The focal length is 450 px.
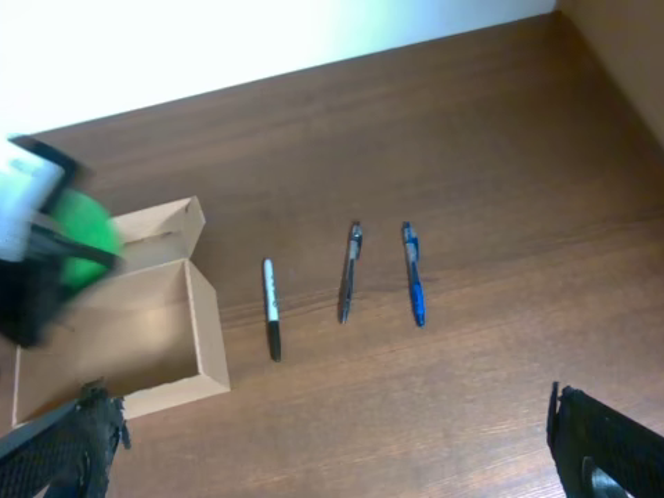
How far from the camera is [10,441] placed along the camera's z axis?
0.225 feet

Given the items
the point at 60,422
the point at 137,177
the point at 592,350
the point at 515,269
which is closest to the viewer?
the point at 60,422

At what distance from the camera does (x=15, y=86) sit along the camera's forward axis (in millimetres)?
663

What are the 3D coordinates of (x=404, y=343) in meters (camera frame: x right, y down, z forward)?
(0.088, 0.114, 0.540)

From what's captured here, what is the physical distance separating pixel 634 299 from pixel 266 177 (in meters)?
0.510

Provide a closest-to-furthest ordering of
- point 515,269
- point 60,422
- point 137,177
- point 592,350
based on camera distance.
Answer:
point 60,422 → point 592,350 → point 515,269 → point 137,177

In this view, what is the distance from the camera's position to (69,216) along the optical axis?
0.347m

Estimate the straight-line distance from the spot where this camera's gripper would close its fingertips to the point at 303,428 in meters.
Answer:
0.447

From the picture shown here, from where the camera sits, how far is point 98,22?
0.608m

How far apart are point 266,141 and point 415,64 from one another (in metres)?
0.283

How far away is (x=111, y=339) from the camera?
22.50 inches

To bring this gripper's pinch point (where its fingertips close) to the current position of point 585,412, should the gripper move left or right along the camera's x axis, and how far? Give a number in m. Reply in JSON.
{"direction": "right", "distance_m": 0.046}

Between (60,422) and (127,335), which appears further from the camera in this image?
(127,335)

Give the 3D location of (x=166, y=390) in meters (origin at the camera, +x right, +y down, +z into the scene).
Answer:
(-0.170, 0.146, 0.462)

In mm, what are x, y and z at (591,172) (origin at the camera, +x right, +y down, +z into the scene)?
(365, -108, 624)

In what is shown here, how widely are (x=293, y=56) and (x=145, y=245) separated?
1.259ft

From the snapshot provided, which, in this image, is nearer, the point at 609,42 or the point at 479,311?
the point at 479,311

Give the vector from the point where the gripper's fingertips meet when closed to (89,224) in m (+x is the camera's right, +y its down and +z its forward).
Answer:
(-0.198, -0.054, 0.270)

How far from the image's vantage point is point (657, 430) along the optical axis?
0.477 meters

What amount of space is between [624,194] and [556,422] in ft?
2.073

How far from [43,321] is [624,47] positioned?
2.636ft

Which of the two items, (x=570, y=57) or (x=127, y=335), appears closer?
(x=127, y=335)

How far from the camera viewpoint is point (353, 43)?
738 mm

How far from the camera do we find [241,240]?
2.038ft

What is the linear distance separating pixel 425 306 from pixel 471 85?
1.256 ft

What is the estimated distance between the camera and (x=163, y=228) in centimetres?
62.9

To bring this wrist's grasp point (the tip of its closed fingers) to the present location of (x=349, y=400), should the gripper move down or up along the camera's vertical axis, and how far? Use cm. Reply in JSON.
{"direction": "down", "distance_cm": 14.0}
